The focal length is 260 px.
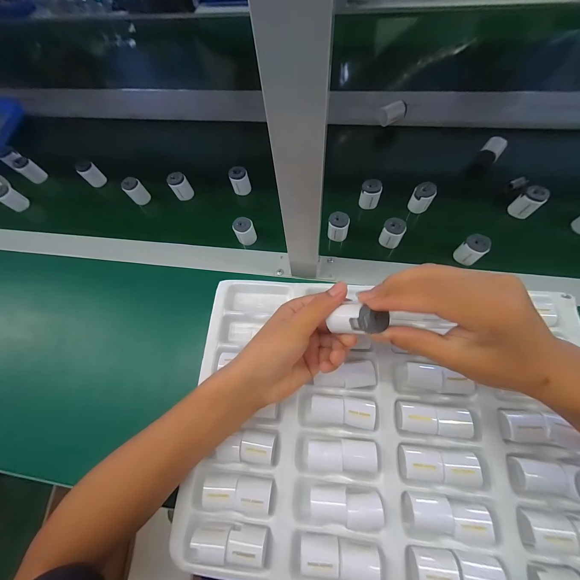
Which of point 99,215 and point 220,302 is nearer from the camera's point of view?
point 220,302

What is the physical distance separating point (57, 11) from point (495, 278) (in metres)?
1.200

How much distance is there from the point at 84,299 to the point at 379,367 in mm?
457

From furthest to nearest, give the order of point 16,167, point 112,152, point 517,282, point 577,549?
point 112,152
point 16,167
point 577,549
point 517,282

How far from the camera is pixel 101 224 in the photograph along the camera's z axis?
23.26 inches

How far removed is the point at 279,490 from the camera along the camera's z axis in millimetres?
275

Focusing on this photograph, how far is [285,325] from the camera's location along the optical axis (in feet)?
0.801

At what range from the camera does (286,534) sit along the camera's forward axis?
259 mm

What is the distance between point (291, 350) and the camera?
0.766ft

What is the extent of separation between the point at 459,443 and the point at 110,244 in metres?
1.339

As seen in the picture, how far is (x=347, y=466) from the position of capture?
27.0cm

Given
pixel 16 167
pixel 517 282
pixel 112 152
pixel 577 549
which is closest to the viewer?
pixel 517 282

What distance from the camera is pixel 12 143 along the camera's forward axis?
0.522 m

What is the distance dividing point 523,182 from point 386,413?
406 millimetres

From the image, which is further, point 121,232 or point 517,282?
point 121,232

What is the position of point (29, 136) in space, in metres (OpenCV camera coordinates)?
(-0.536, -0.315, 0.537)

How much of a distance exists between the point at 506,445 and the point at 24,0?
4.701 feet

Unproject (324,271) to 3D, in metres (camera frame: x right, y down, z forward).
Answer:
(0.051, -0.027, 0.385)

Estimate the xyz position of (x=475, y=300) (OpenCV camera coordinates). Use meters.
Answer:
(0.122, 0.007, 0.171)

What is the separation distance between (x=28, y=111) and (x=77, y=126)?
0.094m

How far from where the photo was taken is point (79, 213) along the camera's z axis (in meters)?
0.561

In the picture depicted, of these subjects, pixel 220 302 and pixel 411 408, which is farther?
pixel 220 302

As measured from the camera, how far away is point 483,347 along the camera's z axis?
0.184 metres
